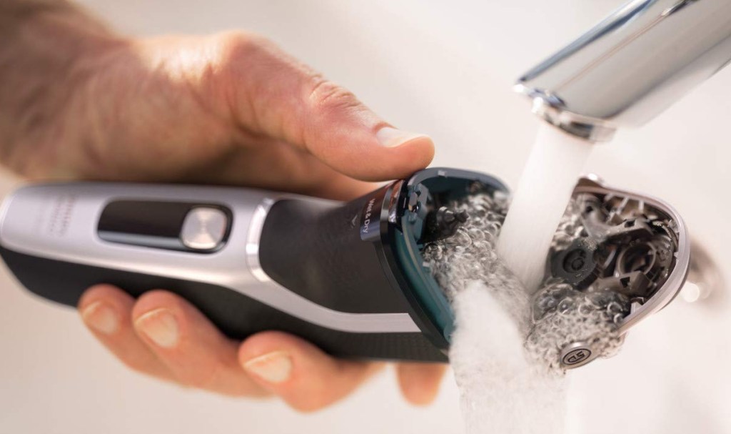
[INFO] deeper object, pixel (543, 233) vs pixel (679, 33): Pixel (543, 233).
[INFO] camera-to-pixel (20, 210) distance: 38 cm.
[INFO] pixel (452, 1)–the detached shaver head assembly @ (612, 264) distance: 15 cm.
